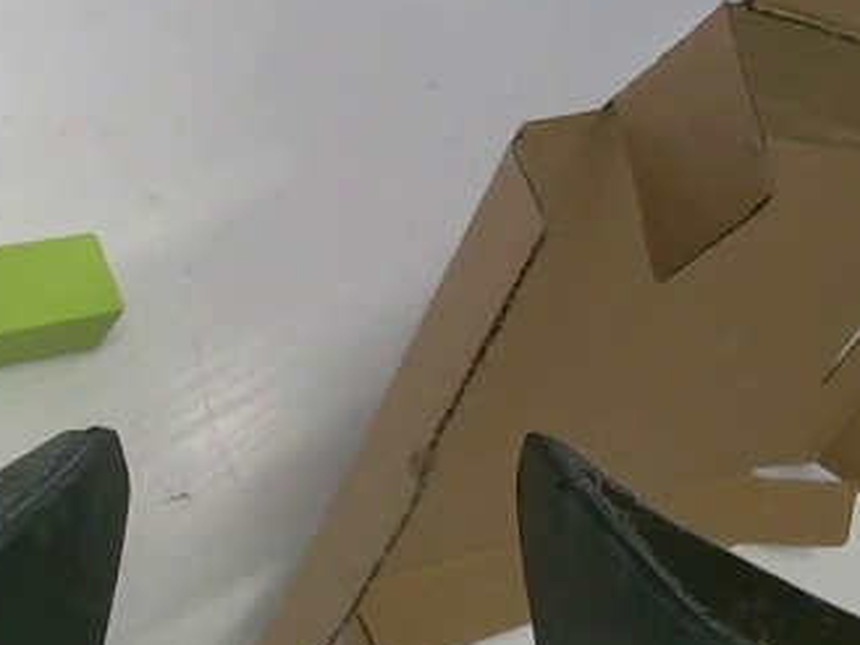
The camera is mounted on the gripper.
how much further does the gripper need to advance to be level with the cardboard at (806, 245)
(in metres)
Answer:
Looks like 0.124 metres.
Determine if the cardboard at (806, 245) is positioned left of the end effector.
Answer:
no
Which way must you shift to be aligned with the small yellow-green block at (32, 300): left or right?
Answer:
For the small yellow-green block at (32, 300), it's left.
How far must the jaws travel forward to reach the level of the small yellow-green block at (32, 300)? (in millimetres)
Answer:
Around 90 millimetres to go.
